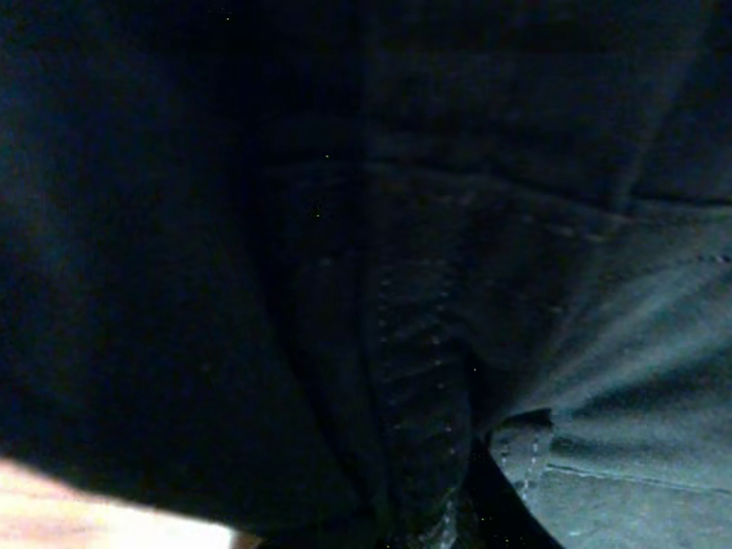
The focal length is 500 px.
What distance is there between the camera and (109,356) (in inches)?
3.60

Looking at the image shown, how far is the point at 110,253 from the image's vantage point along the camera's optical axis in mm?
83

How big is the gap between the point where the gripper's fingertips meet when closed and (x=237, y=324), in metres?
0.04

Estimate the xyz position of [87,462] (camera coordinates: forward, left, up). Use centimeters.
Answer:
(10.1, 5.4, -3.7)

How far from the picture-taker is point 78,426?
0.317 feet

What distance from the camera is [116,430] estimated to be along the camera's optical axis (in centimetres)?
9.8

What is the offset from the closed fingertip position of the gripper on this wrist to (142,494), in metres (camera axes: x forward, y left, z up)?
(0.011, 0.053, -0.012)

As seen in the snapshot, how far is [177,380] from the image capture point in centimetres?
9.5

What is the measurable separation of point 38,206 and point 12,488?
0.199 ft

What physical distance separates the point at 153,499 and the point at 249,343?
4.3cm

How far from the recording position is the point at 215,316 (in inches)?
3.54

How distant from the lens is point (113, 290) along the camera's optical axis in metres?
0.09

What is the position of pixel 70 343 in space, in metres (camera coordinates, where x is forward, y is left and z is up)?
(0.089, 0.051, -0.012)

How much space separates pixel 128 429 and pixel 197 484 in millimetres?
19

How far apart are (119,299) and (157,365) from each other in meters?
0.01

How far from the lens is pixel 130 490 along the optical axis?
10.5 centimetres

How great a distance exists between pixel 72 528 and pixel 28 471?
0.060 feet

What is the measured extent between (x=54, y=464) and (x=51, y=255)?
0.04 meters

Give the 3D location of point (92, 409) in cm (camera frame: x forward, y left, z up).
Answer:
(9.6, 5.1, -2.5)

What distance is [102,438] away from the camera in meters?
0.10
